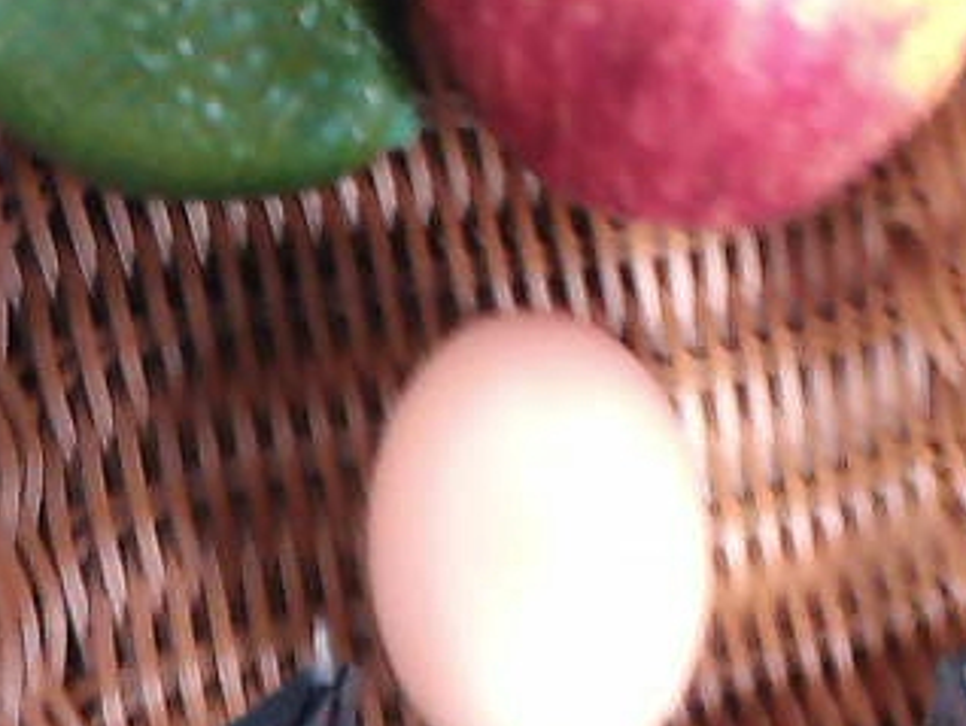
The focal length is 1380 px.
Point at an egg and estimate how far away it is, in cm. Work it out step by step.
Pixel: (542, 551)
Opposite edges: (369, 552), (709, 552)
Span in pixels = 709 - 369 = 340 px
True span ≈ 4.2 cm
Depth = focal length * true span / span in pixels = 1380 * 4.2 / 340 = 17.0 cm
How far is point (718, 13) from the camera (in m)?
0.14
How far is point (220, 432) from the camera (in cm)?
19.7
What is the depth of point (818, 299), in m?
0.21
